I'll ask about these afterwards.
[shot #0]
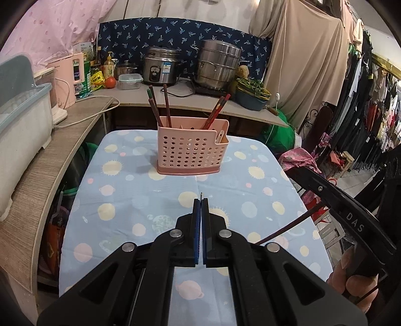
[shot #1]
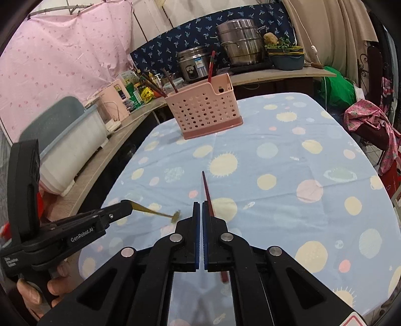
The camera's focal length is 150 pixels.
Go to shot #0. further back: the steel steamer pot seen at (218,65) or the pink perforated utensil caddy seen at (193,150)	the steel steamer pot
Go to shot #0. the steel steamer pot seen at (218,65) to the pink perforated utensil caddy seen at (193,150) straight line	26.8 in
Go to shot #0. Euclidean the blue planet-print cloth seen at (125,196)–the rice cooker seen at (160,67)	31.8 in
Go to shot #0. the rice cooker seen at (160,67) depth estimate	31.4 in
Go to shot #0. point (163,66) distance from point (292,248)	41.7 in
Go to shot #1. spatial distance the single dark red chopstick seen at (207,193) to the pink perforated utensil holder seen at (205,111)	9.1 in
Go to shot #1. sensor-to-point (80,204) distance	13.4 in
